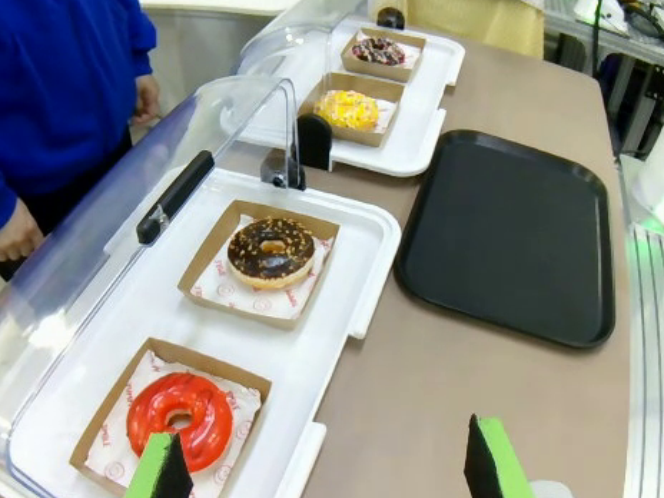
How far are the spot at pixel column 2, row 66 and the spot at pixel column 501, row 39 from each other, in cm? Number only.
Answer: 106.3
how far away is the red donut near column 181, row 415 from the camera in this shot
Report lengths in cm. Number only.
Answer: 41.5
Depth estimate for the black tray near column 510, row 231, please. Report lengths in cm. Number only.
Answer: 63.1
which one is more distant the spot at pixel column 487, row 205 or the spot at pixel column 2, row 66
Answer: spot at pixel column 487, row 205
Find the distance between the spot at pixel column 501, row 39 and the camera. Report lengths in cm. Number only.
Answer: 114.0
34 cm — is the spot at pixel column 29, row 56 closer than that to the camera? (yes/no)
Answer: no
How far off is the spot at pixel column 638, row 132 from whoever took this picture, in cm? Number only.
Answer: 154.0
